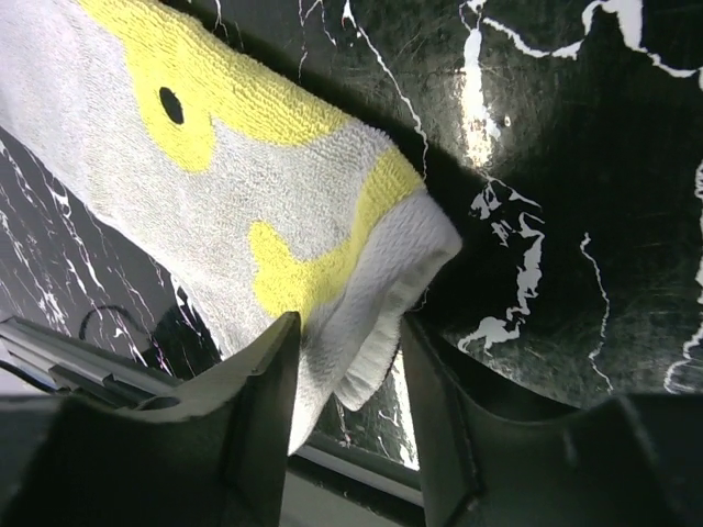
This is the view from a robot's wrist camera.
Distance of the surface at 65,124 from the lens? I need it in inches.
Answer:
8.4
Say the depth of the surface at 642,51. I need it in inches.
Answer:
3.3
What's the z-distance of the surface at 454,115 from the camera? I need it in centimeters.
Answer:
11.1
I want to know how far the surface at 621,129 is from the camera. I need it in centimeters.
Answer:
9.2
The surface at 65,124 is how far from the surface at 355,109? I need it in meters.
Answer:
0.170
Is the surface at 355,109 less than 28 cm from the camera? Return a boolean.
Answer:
True
